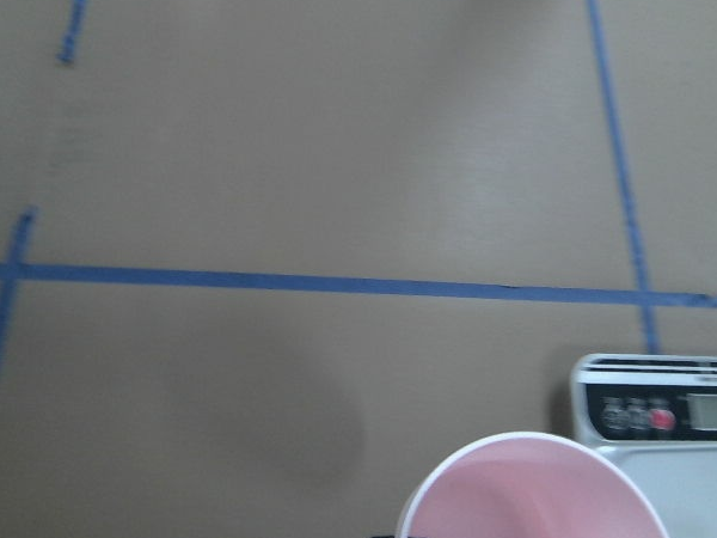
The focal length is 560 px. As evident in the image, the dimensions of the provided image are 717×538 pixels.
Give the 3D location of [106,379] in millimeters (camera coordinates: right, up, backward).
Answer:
(-140, -62, -311)

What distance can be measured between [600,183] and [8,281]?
393 millimetres

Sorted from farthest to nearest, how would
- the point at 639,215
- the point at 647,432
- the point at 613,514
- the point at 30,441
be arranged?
the point at 639,215 > the point at 647,432 > the point at 30,441 > the point at 613,514

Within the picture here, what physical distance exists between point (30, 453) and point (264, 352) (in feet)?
0.435

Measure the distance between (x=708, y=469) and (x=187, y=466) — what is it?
0.299m

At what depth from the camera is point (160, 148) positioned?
361 mm

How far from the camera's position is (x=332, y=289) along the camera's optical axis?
1.136ft

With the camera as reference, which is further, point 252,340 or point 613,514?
point 252,340

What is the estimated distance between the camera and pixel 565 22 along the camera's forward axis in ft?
1.476

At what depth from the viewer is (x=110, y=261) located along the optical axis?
0.333 meters

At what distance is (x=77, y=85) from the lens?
1.206 ft

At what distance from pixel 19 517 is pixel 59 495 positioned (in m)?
0.020

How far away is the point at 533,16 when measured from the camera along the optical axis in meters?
0.447

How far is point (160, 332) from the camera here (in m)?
0.323

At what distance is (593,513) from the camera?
20.9 centimetres

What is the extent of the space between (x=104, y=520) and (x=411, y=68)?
1.149 feet

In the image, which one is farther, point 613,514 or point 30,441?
point 30,441

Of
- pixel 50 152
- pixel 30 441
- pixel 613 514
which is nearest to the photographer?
pixel 613 514

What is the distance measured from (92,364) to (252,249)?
0.112 metres

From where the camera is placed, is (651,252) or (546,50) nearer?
(651,252)

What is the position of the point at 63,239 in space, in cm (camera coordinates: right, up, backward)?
(-17.6, 1.7, -33.3)

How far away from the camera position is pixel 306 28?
1.344 ft

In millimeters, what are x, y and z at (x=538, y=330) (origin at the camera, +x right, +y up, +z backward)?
(116, -40, -359)
